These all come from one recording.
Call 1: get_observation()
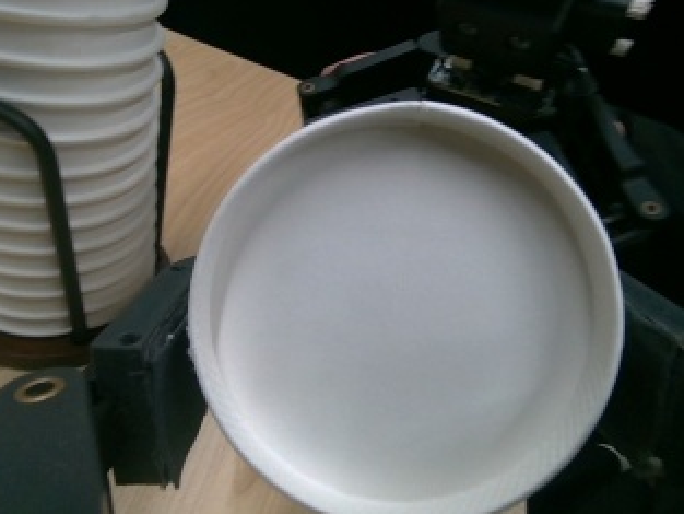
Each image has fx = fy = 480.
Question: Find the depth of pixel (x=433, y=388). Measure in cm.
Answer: 7 centimetres

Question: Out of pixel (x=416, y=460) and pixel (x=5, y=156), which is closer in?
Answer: pixel (x=416, y=460)

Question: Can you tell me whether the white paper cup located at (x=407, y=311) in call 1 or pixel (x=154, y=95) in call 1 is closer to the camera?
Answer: the white paper cup located at (x=407, y=311) in call 1

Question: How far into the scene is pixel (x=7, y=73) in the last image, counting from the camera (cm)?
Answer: 14 centimetres

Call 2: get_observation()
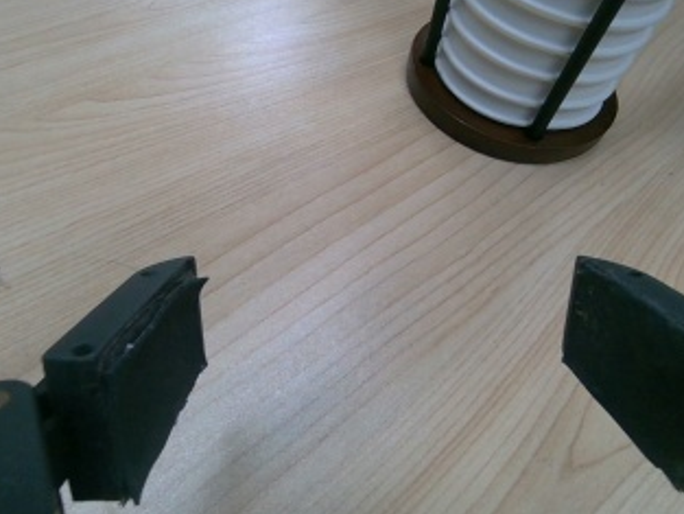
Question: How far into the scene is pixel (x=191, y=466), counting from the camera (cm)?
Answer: 14 centimetres

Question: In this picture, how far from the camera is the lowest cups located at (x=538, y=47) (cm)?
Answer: 19 centimetres

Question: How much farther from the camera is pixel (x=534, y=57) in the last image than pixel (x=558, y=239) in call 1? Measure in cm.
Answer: 12 centimetres

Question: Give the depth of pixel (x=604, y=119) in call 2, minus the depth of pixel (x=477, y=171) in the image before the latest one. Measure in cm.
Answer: 16 centimetres

